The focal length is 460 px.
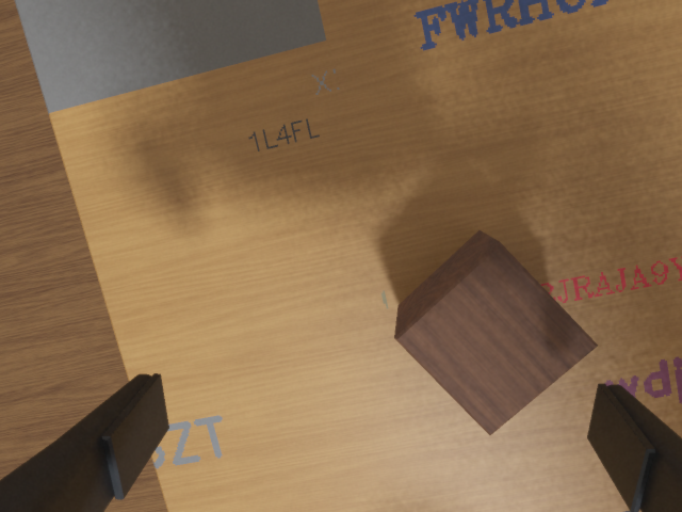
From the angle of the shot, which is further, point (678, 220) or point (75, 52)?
point (75, 52)

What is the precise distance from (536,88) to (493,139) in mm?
22

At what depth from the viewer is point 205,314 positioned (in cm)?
18.5

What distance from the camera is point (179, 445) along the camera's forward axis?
0.20 meters

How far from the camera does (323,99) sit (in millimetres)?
166

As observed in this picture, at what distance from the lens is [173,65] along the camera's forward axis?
0.17m

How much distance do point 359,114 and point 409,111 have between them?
0.02 metres

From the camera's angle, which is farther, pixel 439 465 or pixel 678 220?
pixel 439 465

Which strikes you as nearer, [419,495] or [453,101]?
[453,101]

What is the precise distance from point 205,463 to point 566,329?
5.95 inches

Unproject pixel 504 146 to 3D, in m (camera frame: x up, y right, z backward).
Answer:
(0.039, 0.058, -0.159)

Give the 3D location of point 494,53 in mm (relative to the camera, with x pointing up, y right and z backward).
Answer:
(69, 53, -155)

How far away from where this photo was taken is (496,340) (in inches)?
5.05

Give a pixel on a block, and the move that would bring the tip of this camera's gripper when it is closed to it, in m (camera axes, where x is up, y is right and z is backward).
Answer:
[489,332], offset (0.014, 0.033, -0.019)

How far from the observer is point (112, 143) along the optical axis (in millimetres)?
181

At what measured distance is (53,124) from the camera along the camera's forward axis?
0.601 feet

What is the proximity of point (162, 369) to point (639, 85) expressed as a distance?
205 mm

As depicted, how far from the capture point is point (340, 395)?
0.18 meters
